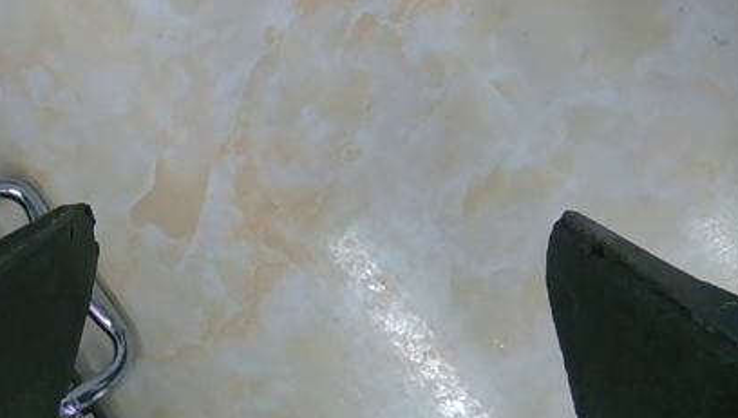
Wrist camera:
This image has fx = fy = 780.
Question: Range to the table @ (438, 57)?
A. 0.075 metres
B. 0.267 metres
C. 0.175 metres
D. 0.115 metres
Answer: B. 0.267 metres

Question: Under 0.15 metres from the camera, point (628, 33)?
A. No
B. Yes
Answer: A. No

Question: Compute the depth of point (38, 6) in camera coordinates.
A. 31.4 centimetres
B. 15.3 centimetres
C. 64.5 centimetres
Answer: A. 31.4 centimetres

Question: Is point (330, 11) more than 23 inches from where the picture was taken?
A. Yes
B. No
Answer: B. No

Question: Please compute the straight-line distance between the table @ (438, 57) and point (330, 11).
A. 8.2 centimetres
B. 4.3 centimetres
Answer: B. 4.3 centimetres

